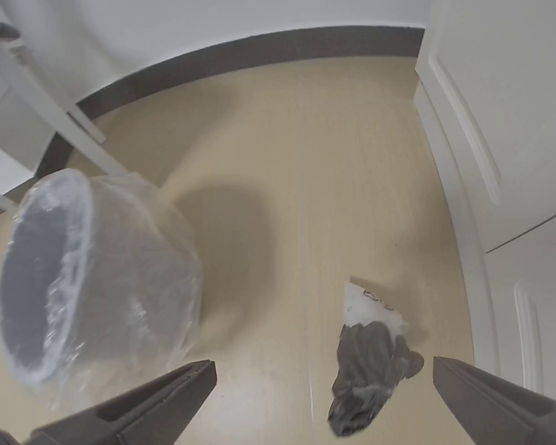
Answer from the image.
How far does the point at x=492, y=215 lie from the point of view of this shot? Tell me briefly.

Roughly 0.213 m.

I'd like the distance from the camera to the point at x=513, y=170. Answer in a sentence.

The depth is 0.172 m.

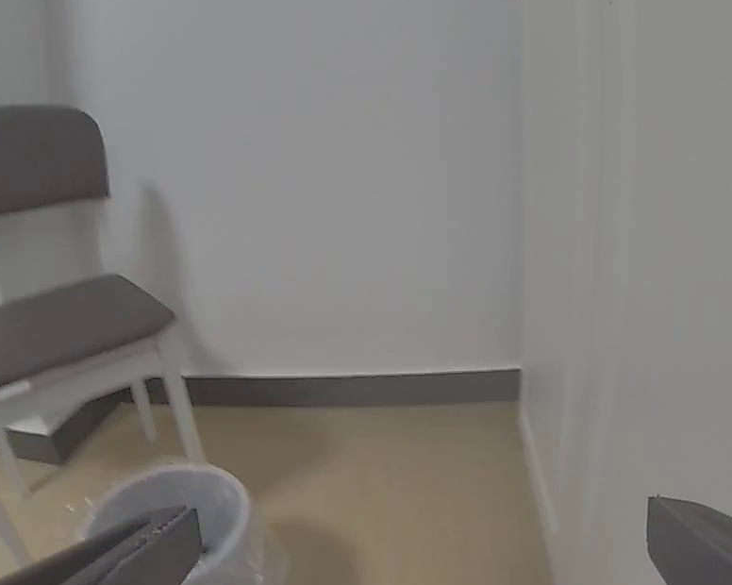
How far does the point at x=244, y=319 lie from the point of view of this shot? Tell me briefly.

Roughly 1.178 m.

I'd like the distance from the camera to the point at x=400, y=17. Answer in a sentence.

The depth is 0.883 m.

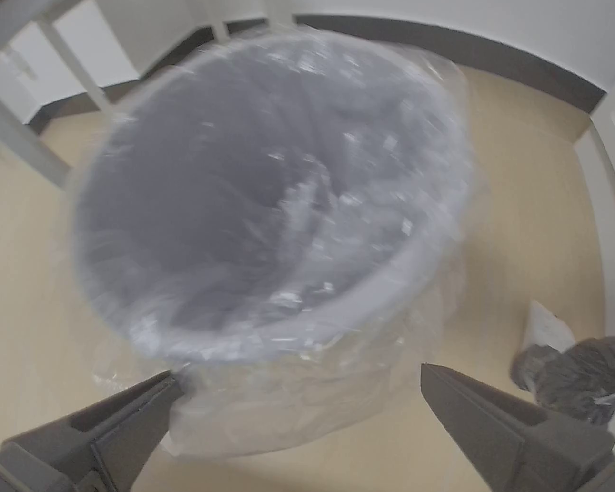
How far does the point at x=452, y=149 lie from the point of view of this shot? Tell me briefly.

Roughly 0.102 m.

I'd like the distance from the camera to the point at x=490, y=167. Answer in a sentence.

The depth is 0.370 m.

